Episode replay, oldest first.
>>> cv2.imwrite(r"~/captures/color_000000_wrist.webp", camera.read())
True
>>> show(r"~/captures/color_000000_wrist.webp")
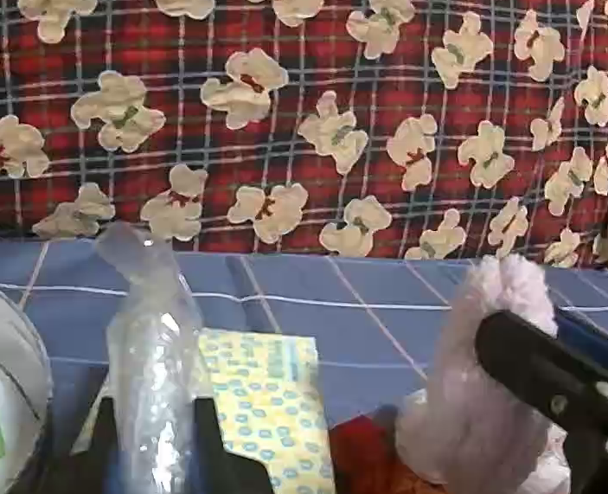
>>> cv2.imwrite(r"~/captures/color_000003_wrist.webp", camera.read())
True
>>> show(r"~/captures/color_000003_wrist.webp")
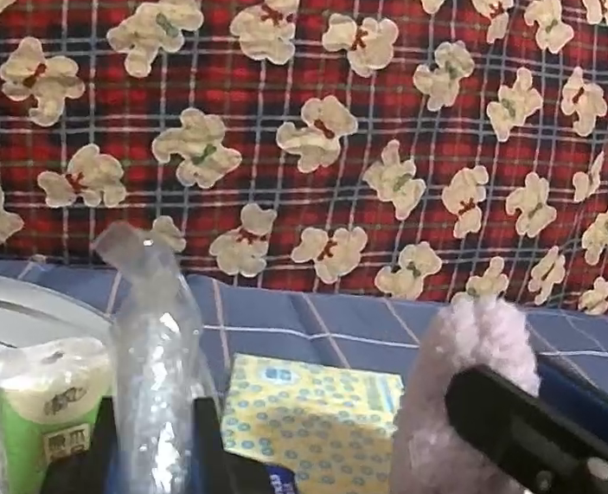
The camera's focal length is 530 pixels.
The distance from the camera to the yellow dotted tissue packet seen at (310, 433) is 20.6 cm.
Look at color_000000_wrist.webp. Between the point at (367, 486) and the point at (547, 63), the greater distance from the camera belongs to the point at (547, 63).
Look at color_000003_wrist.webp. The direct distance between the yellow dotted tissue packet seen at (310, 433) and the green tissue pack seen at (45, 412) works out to 10.5 cm.
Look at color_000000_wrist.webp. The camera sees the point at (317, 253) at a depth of 54.1 cm.
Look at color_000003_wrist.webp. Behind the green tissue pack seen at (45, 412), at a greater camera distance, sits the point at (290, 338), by 24.4 cm.
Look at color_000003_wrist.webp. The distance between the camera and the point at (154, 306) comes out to 10.7 cm.
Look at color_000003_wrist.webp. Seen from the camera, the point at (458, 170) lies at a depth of 54.3 cm.
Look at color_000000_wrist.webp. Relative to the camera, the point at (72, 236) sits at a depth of 45.0 cm.
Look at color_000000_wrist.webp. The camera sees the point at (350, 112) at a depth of 49.6 cm.
